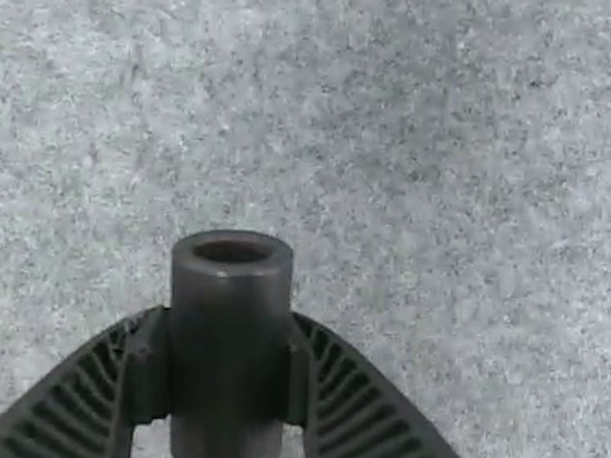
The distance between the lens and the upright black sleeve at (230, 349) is 121 mm.
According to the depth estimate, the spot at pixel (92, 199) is 254 mm from the camera.
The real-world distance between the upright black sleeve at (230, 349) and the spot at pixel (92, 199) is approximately 150 mm.
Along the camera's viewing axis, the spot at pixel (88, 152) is 254 mm out.
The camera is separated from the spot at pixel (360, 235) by 264 mm.
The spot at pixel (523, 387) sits 268 mm from the camera.
